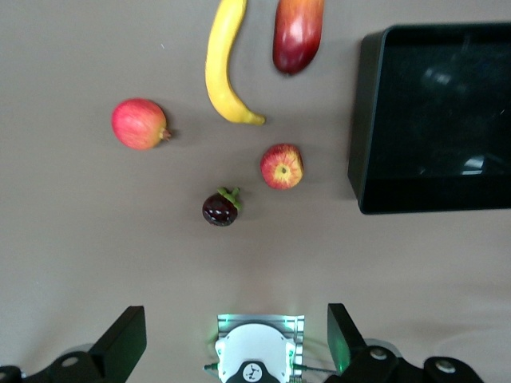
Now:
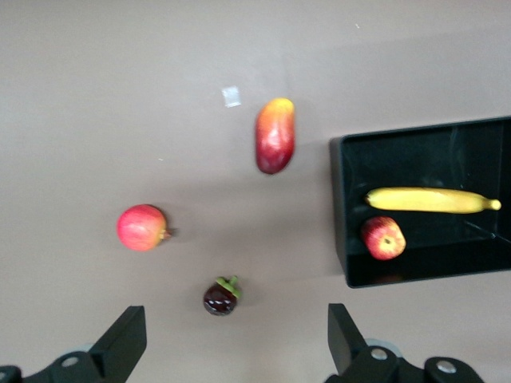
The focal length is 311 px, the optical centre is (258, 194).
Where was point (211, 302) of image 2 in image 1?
[210, 211]
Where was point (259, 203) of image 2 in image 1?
[272, 108]
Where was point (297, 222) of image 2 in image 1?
[311, 135]
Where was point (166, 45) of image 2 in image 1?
out of view
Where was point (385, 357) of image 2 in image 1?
on the gripper
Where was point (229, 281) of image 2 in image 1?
[231, 192]
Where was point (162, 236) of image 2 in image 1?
[162, 135]
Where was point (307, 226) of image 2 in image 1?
[322, 140]
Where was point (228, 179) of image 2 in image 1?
[239, 77]
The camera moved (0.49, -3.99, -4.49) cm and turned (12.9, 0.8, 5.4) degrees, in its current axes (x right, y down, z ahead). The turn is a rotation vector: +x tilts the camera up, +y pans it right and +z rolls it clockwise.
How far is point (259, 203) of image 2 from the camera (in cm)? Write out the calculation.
Match in image 1: (272, 108)
Lens distortion: small
Corrected for the turn = (272, 108) rotated by (-12.9, -0.8, -5.4) degrees = (263, 179)
Parallax in y = 179 - 203 = -24 px
Pixels from centre = 179 - 194 = -15 px
Depth = (focal length * move down - pixels from centre * move ahead) / parallax = (311 * (-3.99) - (-15) * (-4.49)) / (-24) = (-1240.89 - 67.35) / (-24) = -1308.24 / (-24) = 54.5 cm
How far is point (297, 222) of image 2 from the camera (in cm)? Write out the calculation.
Match in image 1: (311, 135)
Lens distortion: small
Corrected for the turn = (311, 135) rotated by (-12.9, -0.8, -5.4) degrees = (303, 201)
Parallax in y = 201 - 222 = -21 px
Pixels from centre = 201 - 194 = 7 px
Depth = (focal length * move down - pixels from centre * move ahead) / parallax = (311 * (-3.99) - 7 * (-4.49)) / (-21) = (-1240.89 - (-31.43)) / (-21) = -1209.46 / (-21) = 57.6 cm
